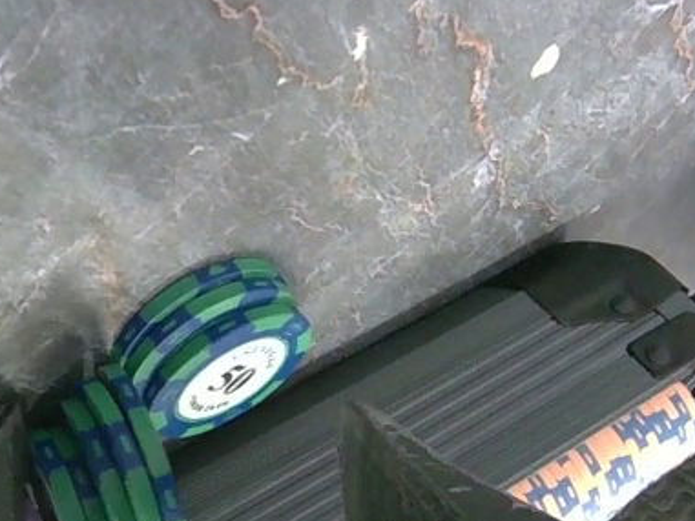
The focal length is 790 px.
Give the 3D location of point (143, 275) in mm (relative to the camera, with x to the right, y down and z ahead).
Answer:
(-35, 3, 133)

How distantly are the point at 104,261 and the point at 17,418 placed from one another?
3.0 cm

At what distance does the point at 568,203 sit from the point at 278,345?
4.30 inches

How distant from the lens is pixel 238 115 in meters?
0.119

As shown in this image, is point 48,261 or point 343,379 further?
point 343,379

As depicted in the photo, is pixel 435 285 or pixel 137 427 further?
pixel 435 285

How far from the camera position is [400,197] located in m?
0.171

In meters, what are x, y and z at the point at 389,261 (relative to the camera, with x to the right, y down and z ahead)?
(0.009, 0.000, 0.192)

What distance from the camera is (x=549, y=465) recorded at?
219 millimetres

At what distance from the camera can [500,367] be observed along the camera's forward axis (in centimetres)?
21.6

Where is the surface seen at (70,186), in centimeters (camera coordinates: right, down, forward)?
(-3.9, -1.1, 10.6)

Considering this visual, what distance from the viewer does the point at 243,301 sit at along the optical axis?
0.483 ft

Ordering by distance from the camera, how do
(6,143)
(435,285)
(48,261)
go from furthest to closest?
(435,285), (48,261), (6,143)

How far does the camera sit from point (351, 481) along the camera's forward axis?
0.124m

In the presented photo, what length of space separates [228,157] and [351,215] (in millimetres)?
44

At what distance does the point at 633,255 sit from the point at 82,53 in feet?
0.621

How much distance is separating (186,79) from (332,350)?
4.62 inches

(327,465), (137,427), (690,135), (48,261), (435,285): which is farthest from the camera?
(690,135)

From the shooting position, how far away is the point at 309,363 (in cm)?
20.9

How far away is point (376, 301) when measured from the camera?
0.206 metres

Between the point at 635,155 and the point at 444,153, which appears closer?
the point at 444,153

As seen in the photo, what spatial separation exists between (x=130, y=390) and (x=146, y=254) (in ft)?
0.090

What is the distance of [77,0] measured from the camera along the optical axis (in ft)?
0.284
